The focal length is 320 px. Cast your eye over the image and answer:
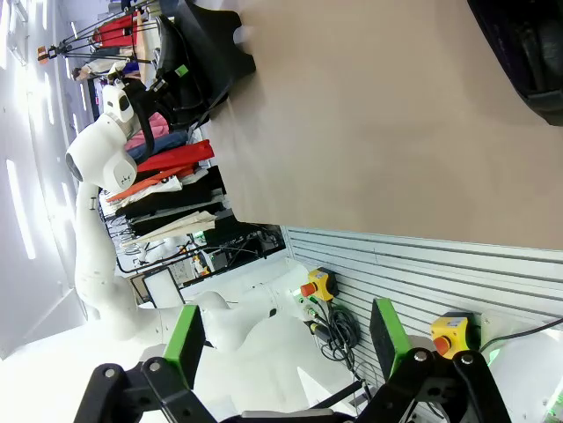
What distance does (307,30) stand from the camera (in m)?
0.452

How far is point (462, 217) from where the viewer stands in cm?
33.0

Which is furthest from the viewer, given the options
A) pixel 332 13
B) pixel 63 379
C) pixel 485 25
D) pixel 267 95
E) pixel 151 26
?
pixel 151 26

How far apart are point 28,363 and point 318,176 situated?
2.163 m

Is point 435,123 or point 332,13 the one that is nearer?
point 435,123

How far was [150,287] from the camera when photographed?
1.203 m

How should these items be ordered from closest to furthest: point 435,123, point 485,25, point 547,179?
point 485,25 < point 547,179 < point 435,123

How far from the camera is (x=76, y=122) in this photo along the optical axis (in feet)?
17.641

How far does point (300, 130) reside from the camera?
58.2 centimetres

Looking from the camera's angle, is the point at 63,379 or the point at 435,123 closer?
the point at 435,123

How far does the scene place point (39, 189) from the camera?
10.707 ft

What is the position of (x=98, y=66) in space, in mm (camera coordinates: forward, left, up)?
(3508, 2514, 2051)

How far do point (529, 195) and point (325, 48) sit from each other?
1.135ft

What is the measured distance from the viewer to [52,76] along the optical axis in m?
4.428

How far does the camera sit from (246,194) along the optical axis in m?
0.983

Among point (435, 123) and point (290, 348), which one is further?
point (290, 348)

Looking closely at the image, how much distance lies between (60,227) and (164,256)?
1.907 metres

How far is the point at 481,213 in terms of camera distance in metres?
0.304

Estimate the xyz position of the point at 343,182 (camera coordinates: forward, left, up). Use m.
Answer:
(0.521, -0.099, 0.057)

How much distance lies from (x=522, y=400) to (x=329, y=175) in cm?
47.8

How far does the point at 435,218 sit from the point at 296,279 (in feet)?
2.378

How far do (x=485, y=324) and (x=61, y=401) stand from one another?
212.2cm

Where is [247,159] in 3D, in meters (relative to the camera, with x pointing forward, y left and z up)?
(0.873, 0.099, 0.159)
